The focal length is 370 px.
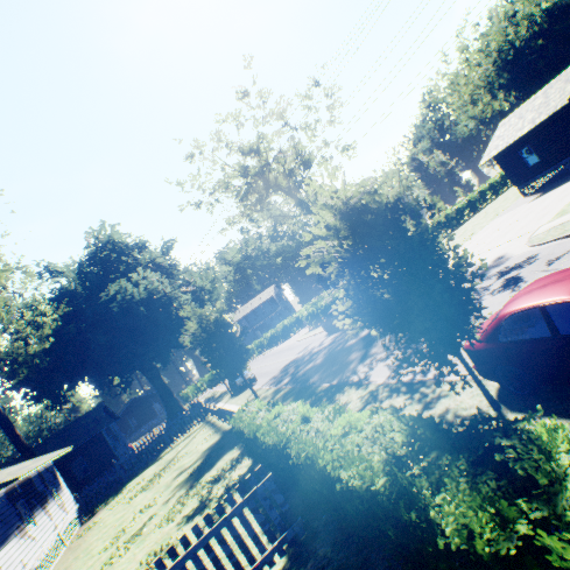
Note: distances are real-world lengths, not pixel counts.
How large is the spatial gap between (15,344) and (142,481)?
653 inches

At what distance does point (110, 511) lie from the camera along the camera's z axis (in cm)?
2340

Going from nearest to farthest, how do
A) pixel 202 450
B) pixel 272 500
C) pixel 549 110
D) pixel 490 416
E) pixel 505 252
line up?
pixel 490 416 → pixel 272 500 → pixel 505 252 → pixel 202 450 → pixel 549 110

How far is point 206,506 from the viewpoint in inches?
505

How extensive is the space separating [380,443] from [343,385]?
986 cm

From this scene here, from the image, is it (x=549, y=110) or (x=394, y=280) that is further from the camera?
(x=549, y=110)

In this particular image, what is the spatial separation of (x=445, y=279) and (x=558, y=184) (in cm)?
2657

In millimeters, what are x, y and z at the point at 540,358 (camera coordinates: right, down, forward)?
(4221, 1192, 6094)

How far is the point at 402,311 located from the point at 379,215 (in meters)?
1.78

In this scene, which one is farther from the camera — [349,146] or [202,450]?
[349,146]

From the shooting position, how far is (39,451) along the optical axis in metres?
34.7

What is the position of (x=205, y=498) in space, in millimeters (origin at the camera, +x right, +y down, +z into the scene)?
(-2776, 7505, 13824)

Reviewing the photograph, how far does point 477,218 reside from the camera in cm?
4000

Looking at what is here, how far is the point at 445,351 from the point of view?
20.9ft

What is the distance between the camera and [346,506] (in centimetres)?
566

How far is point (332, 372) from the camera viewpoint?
18629 mm

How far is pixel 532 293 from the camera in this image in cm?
641

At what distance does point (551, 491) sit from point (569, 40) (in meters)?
60.8

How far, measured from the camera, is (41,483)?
2323 cm

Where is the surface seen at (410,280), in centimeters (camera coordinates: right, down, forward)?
(206, -10, 602)

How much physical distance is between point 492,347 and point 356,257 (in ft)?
10.1

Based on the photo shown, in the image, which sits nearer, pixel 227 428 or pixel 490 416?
pixel 490 416

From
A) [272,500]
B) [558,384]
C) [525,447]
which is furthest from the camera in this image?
[272,500]
